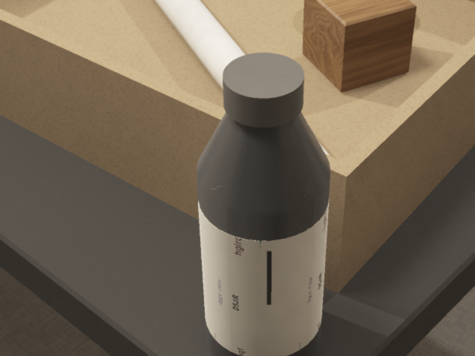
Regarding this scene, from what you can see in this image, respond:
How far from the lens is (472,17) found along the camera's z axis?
638 mm

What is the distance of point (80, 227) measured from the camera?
1.596 ft

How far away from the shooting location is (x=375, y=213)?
1.463 ft

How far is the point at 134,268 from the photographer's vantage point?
1.518 ft

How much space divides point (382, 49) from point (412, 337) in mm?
196

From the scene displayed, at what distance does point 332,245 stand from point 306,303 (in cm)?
5.2

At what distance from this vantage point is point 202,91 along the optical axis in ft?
1.89

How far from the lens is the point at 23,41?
504 millimetres

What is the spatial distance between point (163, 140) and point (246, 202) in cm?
13.8

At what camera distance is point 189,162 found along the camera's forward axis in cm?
46.6

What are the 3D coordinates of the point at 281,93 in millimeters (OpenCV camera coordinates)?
(16, -30, 325)

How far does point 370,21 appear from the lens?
21.48 inches

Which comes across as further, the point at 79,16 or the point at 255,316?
the point at 79,16

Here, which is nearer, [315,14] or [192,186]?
[192,186]

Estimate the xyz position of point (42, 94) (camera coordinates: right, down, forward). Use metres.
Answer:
(-0.111, -0.048, 0.521)

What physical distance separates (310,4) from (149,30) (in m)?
0.12
